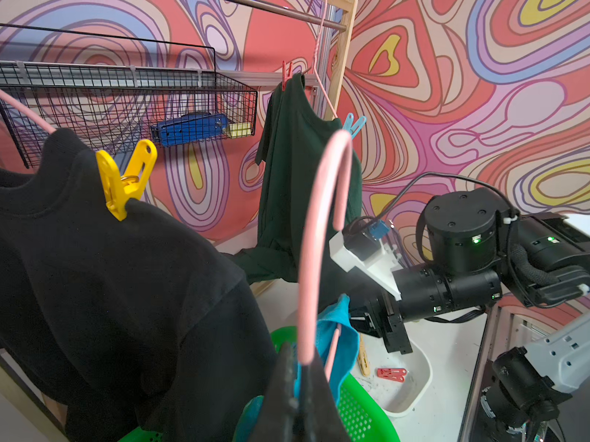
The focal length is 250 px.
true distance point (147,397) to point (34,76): 46.4 centimeters
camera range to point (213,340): 17.5 centimeters
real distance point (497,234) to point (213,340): 27.0 centimeters
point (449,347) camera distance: 59.1 centimeters
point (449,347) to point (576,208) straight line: 39.7 centimeters
